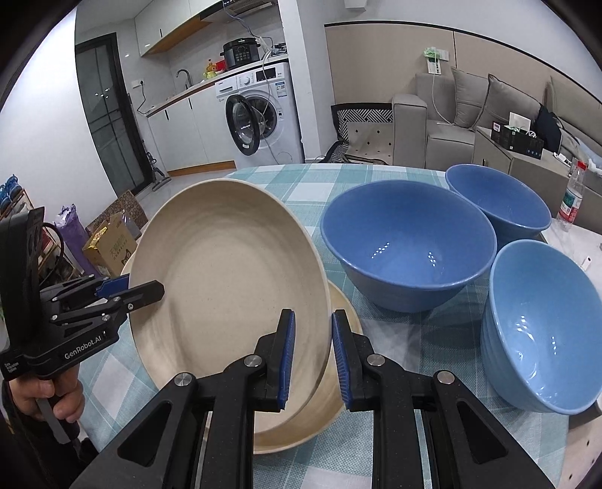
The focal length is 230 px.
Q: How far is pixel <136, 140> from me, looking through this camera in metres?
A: 1.682 m from the camera.
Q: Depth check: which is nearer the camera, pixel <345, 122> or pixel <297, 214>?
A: Should be pixel <297, 214>.
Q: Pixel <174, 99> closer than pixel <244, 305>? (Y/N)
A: N.
